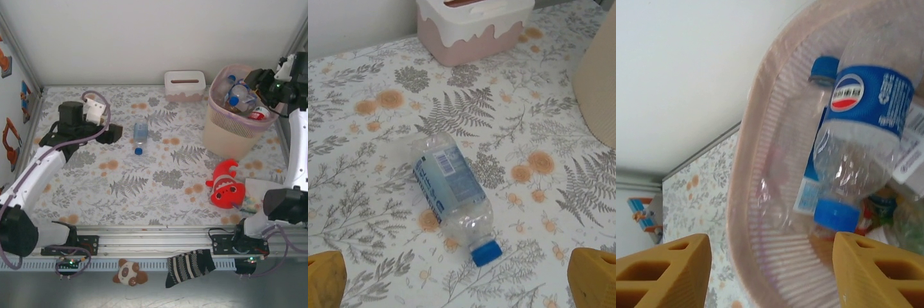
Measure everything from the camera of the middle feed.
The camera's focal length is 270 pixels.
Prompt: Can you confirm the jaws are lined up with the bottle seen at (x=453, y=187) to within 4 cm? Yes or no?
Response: no

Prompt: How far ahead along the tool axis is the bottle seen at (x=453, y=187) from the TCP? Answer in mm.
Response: 189 mm

